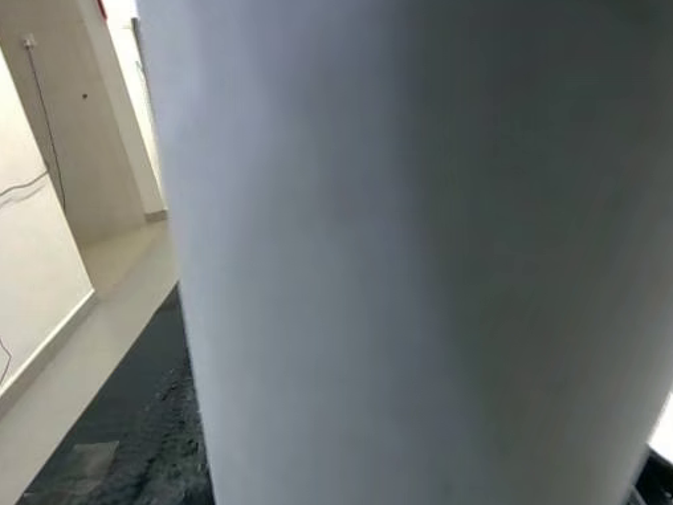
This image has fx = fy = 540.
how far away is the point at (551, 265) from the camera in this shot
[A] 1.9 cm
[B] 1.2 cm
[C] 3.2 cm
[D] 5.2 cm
[D] 5.2 cm
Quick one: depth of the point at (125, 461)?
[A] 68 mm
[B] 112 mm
[A] 68 mm
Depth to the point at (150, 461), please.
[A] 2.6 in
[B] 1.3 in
[A] 2.6 in
